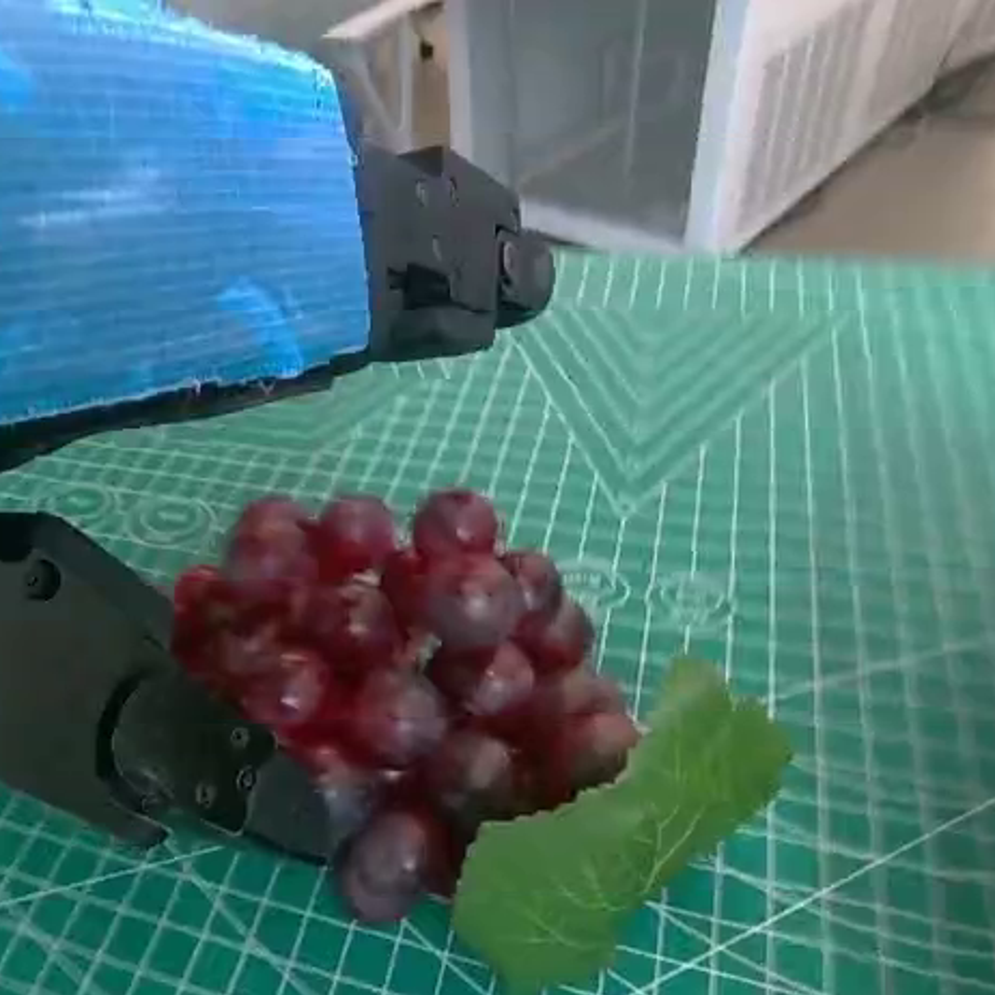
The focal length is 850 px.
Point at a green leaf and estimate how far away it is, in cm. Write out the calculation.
Location: (550, 888)
Endpoints: (482, 957), (740, 700)
Size in the image = √((740 - 482)² + (957 - 700)²) = 364 px
Actual size ≈ 5.9 cm
Distance = focal length · actual size / size in the image = 850 · 5.9 / 364 = 13.8 cm
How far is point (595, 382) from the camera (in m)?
0.276
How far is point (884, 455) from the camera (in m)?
0.237
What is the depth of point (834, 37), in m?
1.440
